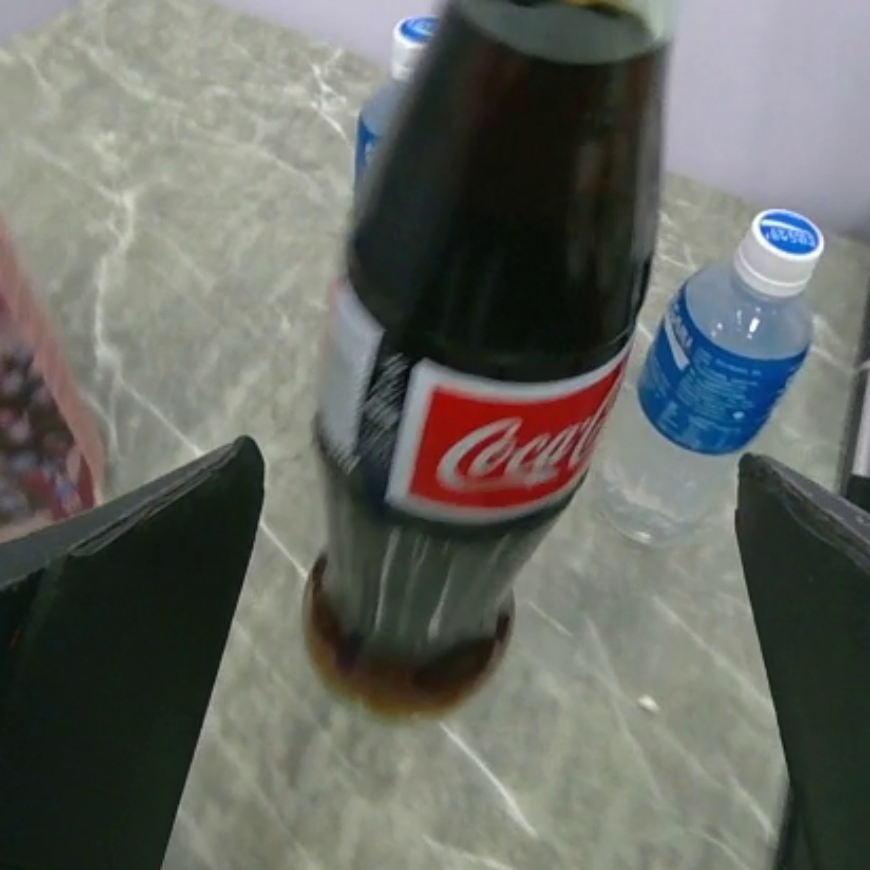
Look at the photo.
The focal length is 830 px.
Prompt: Suppose I flip the picture like a mirror. Where does the Pocari Sweat bottle at (735, 332) land relative to the cola bottle at (486, 292): left or right? Answer in JSON.
Response: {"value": "left"}

Prompt: To slide the cola bottle at (486, 292) until it touches the Pocari Sweat bottle at (735, 332), which way, right or left, must the cola bottle at (486, 292) be pushed as seen in the image? Answer in JSON.
Response: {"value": "right"}

Prompt: Suppose we store range-from-camera for the cola bottle at (486, 292) and the Pocari Sweat bottle at (735, 332). Which gets the minimum of the two ranges, the cola bottle at (486, 292) or the Pocari Sweat bottle at (735, 332)? Answer in JSON.
Response: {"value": "the cola bottle"}

